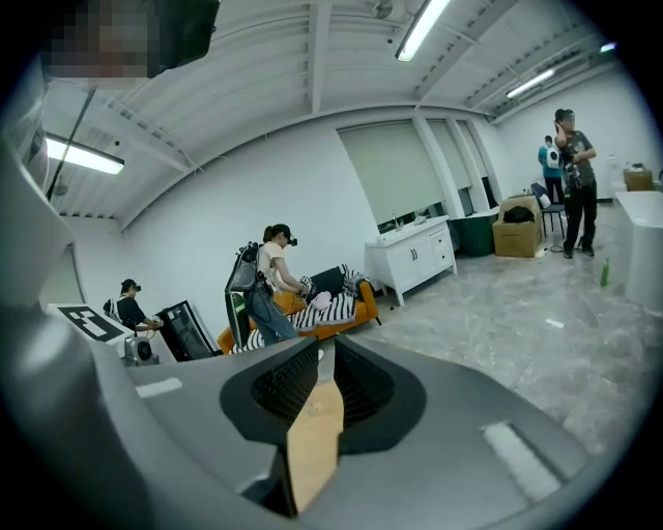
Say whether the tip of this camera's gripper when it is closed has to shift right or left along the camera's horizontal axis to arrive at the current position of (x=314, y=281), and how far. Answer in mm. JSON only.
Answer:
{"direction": "left", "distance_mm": 171}

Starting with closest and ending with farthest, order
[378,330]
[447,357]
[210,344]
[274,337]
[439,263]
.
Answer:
[447,357]
[274,337]
[378,330]
[439,263]
[210,344]

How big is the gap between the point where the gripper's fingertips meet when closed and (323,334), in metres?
1.48

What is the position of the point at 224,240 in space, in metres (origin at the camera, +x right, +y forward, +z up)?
(-1.388, 1.877, 0.268)

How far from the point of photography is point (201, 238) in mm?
1828

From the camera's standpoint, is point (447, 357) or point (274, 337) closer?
point (447, 357)

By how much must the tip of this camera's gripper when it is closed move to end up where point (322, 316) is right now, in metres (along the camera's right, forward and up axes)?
(-0.047, 1.373, -0.487)

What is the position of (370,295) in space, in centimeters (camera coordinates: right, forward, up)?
(40.3, 145.9, -33.4)

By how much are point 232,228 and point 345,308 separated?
173.0 centimetres

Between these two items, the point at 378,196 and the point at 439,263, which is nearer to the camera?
the point at 439,263

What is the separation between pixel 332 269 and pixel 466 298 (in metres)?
1.58

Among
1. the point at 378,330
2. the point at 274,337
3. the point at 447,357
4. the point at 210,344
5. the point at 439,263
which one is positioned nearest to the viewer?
the point at 447,357

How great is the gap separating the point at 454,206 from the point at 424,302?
6.316 feet

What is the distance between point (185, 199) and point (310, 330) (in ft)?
8.04

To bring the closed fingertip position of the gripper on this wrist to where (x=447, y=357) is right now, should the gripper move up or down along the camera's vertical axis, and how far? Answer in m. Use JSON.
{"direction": "down", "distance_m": 0.634}

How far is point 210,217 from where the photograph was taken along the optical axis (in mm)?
1813

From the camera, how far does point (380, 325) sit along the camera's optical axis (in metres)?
1.56

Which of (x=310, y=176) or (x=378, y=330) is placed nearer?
(x=378, y=330)

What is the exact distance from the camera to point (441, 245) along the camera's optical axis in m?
1.72

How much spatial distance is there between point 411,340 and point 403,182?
225.2 centimetres

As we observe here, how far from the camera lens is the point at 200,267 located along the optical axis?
73.75 inches

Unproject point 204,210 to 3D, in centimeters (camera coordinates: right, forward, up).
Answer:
(-169.8, 178.7, 68.9)

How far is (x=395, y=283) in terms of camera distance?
5.565ft

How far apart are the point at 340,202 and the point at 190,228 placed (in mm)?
2145

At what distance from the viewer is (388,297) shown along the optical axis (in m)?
2.04

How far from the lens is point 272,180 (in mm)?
1862

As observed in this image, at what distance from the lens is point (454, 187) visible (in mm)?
2198
